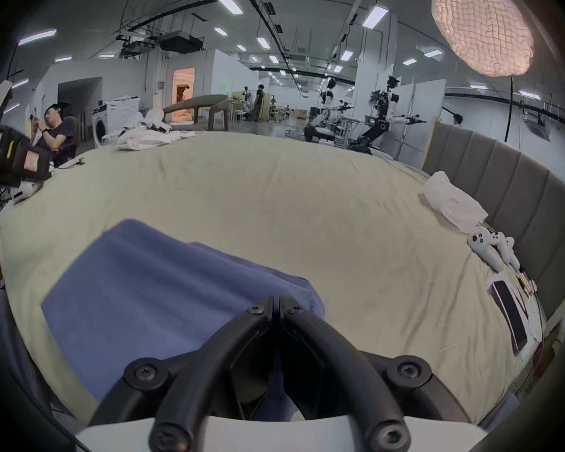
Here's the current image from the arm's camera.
Input: ok so the spot at (338,182) and the spot at (311,269), which one is further away from the camera in this shot
Output: the spot at (338,182)
Input: Looking at this photo, what's the depth of the spot at (369,102)?
Output: 429.4cm
Input: Straight-line distance, the spot at (205,269) to the spot at (311,269)?
Output: 11.5cm
Input: How much is the distance from the spot at (338,182) to the spot at (277,195)?
Output: 19.7cm
Input: What is the depth value of the spot at (277,195)?
Output: 33.7cm
Input: Does the spot at (318,210) fall at a range of less than 50cm from the camera? True or false?
Output: true
